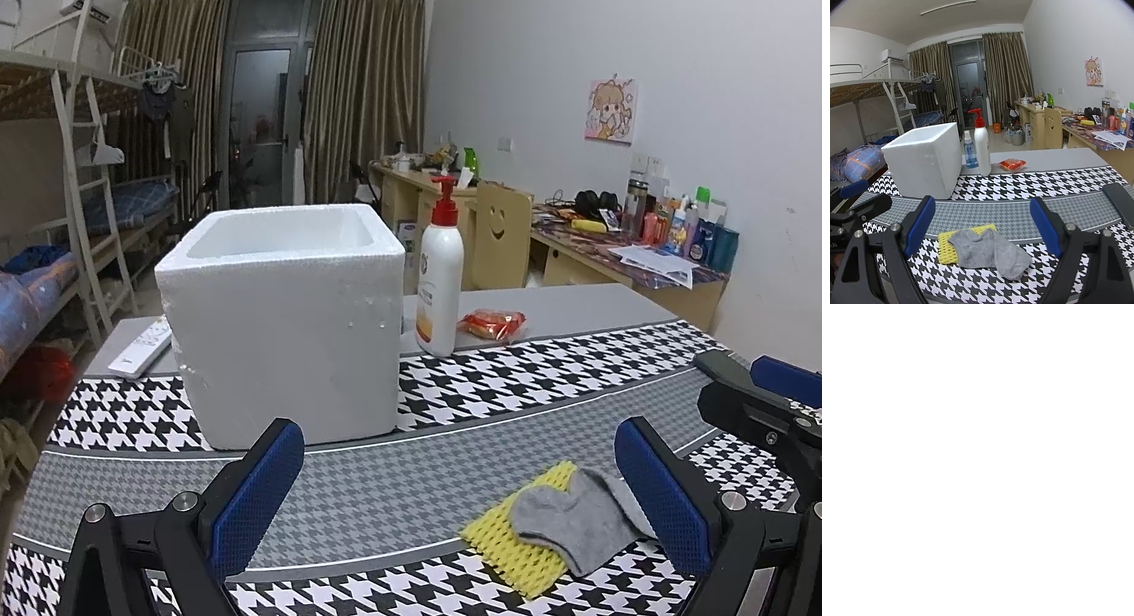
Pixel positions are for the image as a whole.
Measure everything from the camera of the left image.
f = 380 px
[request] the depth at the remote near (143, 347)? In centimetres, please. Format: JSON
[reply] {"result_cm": 32.5}
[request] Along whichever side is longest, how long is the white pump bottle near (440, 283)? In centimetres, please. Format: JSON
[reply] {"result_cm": 19.7}
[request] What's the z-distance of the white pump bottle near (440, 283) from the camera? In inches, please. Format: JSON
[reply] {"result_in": 15.5}
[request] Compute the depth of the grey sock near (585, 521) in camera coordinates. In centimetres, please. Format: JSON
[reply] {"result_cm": 22.0}
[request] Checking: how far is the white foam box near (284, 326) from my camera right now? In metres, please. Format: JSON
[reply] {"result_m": 0.230}
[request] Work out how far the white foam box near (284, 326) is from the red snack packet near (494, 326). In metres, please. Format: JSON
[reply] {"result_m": 0.290}
